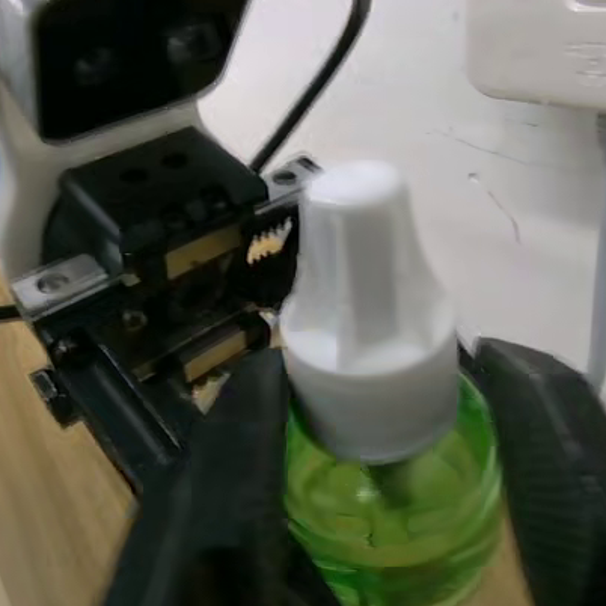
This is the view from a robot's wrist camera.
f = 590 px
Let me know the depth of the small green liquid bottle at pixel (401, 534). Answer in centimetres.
It's 9.1 cm away.
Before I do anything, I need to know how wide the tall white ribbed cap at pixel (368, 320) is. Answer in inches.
Best guess: 0.9 in.
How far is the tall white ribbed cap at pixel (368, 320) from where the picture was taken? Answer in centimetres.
About 7.7 cm.
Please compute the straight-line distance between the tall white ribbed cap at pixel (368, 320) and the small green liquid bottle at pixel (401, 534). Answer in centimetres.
I'd say 3.7 cm.
